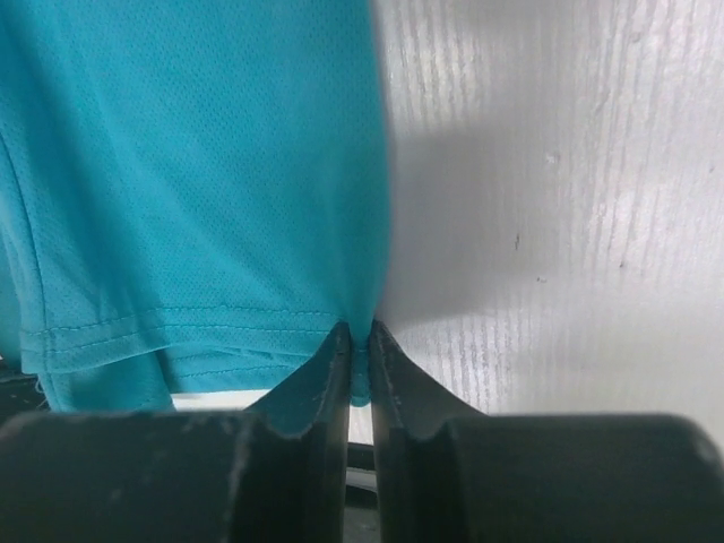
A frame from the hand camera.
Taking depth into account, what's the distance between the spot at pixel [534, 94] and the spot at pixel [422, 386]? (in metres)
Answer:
0.07 metres
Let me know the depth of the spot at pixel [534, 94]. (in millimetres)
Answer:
104 millimetres
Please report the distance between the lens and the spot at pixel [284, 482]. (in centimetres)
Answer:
5 centimetres
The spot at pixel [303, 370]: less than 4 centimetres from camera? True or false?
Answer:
False
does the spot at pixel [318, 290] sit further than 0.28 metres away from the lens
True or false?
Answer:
False
